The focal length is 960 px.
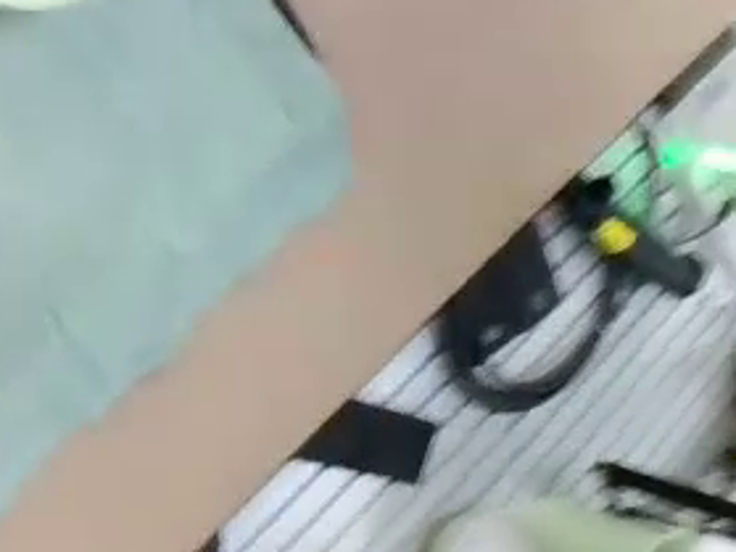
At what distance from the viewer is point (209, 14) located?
50.0cm

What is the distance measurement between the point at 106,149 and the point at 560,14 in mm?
346

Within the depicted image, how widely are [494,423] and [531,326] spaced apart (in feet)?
0.317

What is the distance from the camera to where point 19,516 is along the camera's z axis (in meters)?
0.485

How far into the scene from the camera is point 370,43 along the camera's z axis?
22.61 inches

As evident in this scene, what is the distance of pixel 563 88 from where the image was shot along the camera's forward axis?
669 mm

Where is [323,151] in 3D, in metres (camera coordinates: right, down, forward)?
(-0.027, -0.072, 0.554)

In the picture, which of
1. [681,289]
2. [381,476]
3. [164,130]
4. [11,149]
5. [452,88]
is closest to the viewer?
[11,149]

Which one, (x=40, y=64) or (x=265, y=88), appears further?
(x=265, y=88)

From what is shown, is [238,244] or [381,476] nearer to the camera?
[238,244]

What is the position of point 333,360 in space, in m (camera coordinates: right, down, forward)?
(-0.021, 0.051, 0.586)

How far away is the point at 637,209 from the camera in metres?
0.945

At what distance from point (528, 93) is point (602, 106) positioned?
0.252 feet

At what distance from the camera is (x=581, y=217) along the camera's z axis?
0.859 meters

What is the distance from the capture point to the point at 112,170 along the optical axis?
482mm

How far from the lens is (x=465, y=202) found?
0.631 m

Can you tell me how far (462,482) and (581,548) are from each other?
0.409ft

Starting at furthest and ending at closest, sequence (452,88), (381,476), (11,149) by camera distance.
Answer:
(381,476) > (452,88) > (11,149)

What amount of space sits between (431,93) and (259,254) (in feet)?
0.508

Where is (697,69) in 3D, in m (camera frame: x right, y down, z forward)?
(0.348, -0.226, 0.968)

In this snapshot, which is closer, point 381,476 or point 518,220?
point 518,220

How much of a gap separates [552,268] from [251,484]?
16.31 inches

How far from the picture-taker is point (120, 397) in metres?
0.512
